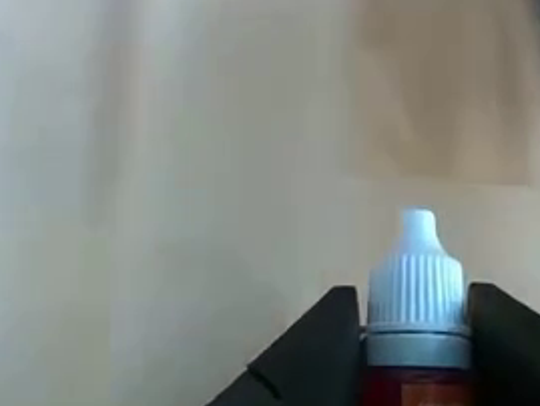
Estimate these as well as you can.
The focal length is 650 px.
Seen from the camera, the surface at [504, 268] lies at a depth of 0.13m.
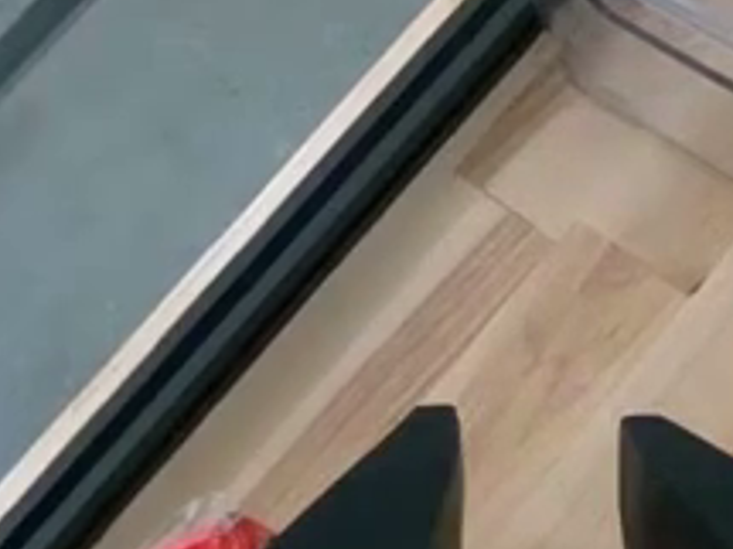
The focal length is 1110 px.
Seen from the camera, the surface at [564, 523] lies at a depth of 0.30m.
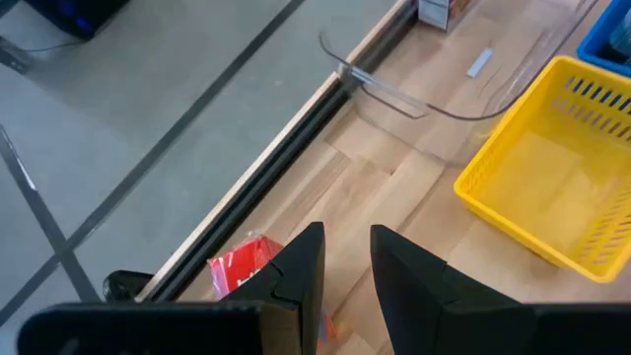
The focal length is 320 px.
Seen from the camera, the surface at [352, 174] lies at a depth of 0.33m.
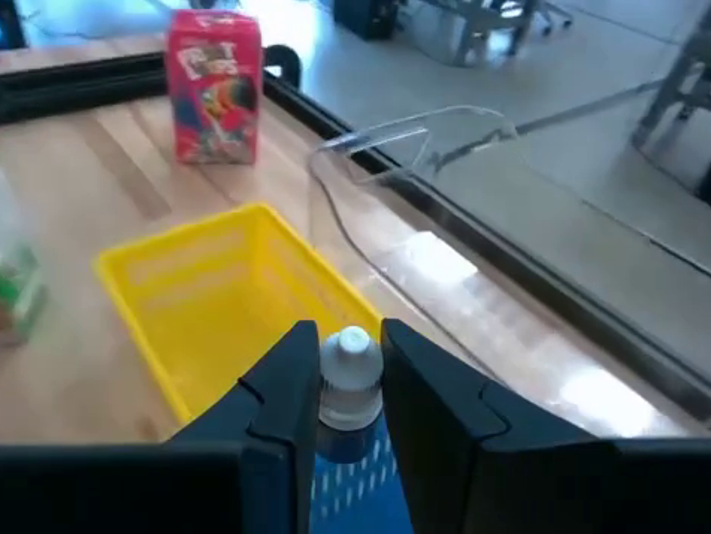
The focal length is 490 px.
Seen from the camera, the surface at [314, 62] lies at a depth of 2.76m.
